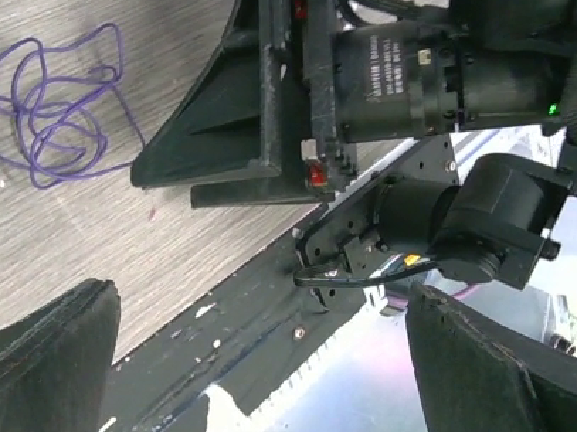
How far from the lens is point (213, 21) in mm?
352

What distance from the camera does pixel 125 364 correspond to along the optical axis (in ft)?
1.12

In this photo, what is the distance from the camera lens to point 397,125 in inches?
10.18

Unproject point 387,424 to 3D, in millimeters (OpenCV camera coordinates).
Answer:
(95, 200, 530)

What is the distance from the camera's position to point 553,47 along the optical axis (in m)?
0.21

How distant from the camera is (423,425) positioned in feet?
1.88

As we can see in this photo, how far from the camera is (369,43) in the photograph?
0.843ft

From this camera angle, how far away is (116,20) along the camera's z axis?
0.31 metres

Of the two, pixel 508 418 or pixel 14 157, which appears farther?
pixel 14 157

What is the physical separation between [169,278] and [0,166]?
0.401ft

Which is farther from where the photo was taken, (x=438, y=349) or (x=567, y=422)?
(x=438, y=349)

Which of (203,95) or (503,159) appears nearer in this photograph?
(203,95)

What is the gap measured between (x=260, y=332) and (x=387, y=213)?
5.47 inches

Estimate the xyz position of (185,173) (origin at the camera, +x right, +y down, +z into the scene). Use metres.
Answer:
(-0.049, -0.020, 0.261)

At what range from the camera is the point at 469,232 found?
37.0 centimetres

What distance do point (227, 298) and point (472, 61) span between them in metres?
0.23

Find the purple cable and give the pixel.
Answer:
(53, 114)
